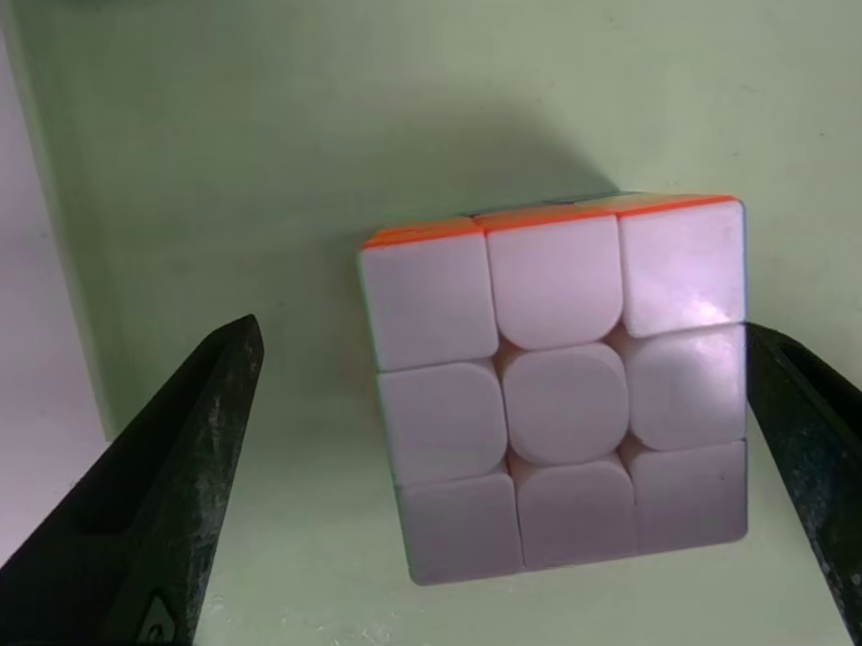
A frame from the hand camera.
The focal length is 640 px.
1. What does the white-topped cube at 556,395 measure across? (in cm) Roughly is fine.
Something like 2 cm.
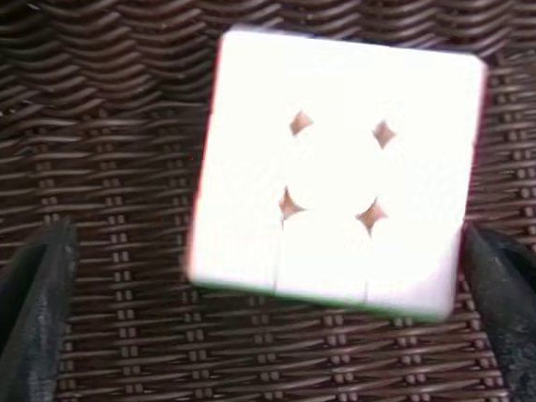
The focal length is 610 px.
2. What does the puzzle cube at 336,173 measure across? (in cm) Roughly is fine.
Something like 6 cm.
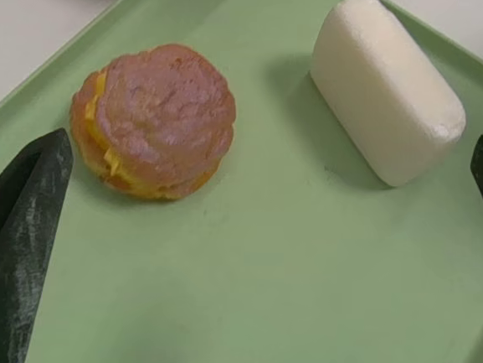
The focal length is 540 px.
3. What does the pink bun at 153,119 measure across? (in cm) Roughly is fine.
Something like 8 cm.
